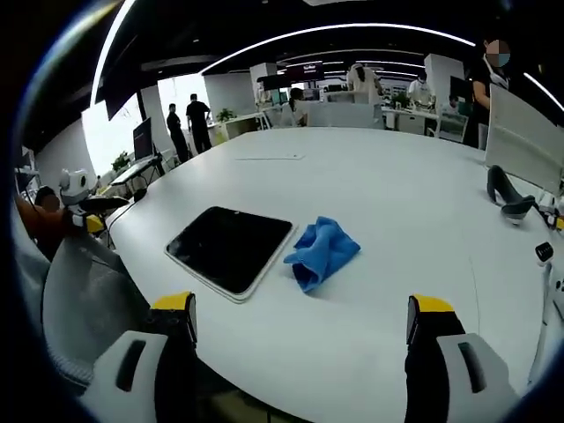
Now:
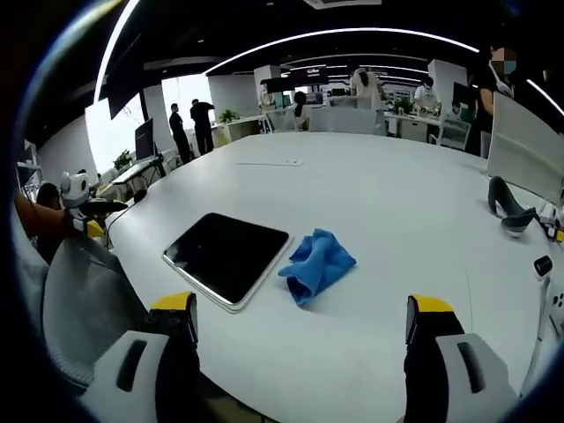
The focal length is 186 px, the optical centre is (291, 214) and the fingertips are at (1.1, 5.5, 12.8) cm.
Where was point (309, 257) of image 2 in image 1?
[314, 244]
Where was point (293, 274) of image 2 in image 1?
[299, 260]
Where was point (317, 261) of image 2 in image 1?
[322, 247]
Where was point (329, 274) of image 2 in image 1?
[334, 260]
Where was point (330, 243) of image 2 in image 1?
[334, 230]
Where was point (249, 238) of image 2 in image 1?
[253, 229]
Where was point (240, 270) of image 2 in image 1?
[244, 261]
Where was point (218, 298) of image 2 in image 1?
[223, 289]
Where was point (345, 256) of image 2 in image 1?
[350, 242]
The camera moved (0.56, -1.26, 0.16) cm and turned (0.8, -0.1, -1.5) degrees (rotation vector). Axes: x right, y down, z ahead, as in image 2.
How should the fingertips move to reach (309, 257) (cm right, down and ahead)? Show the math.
In image 1: (314, 244)
Lens distortion: small
Without the rotation = (314, 244) rotated by (-0.8, 0.1, 1.5) degrees = (314, 247)
Shift in y = 247 - 257 = -10 px
Pixels from centre = 247 - 214 = 33 px
Depth = (focal length * move down - pixels from centre * move ahead) / shift = (186 * (-1.26) - 33 * 0.16) / (-10) = (-234.36 - 5.28) / (-10) = -239.64 / (-10) = 24.0 cm
Right of the camera: about 2.4 cm
Down from the camera: about 5.7 cm
From the fingertips = (right, down, depth) - fingertips = (2.4, 5.7, 24.0) - (1.1, 5.5, 12.8) = (1.3, 0.2, 11.2) cm
If I closed now, would that point be between the fingertips? no
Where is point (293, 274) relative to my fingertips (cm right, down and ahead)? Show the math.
In image 1: (299, 260)
Lens distortion: too large to triangulate
Depth: about 21.1 cm
Right of the camera: about 0.3 cm
Down from the camera: about 7.1 cm
From the fingertips = (right, down, depth) - fingertips = (0.3, 7.1, 21.1) - (1.1, 5.5, 12.8) = (-0.8, 1.6, 8.3) cm
If I closed now, would that point be between the fingertips? no
